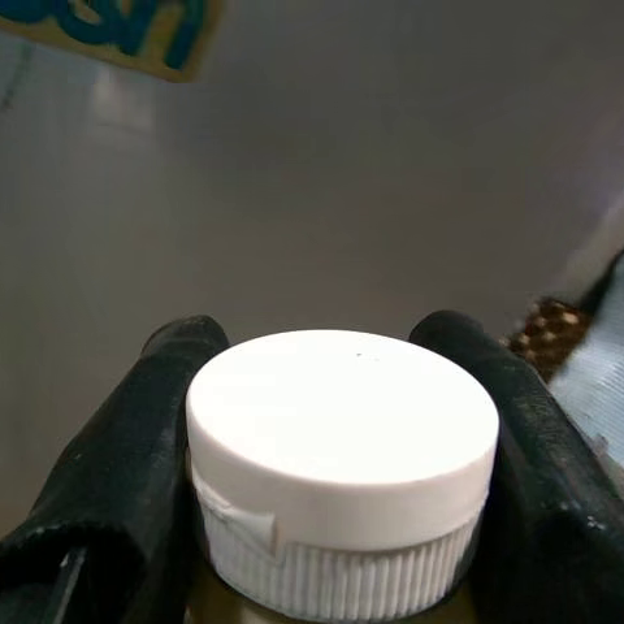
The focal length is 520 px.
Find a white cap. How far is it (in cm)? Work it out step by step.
Pixel: (343, 445)
Edge pixels: (193, 475), (489, 475)
Apparent span = 489 - 193 = 296 px
True span ≈ 3.3 cm
Depth = focal length × true span / apparent span = 520 × 3.3 / 296 = 5.8 cm
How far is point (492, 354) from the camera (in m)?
0.08
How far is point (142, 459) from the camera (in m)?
0.06
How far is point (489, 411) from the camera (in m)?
0.06
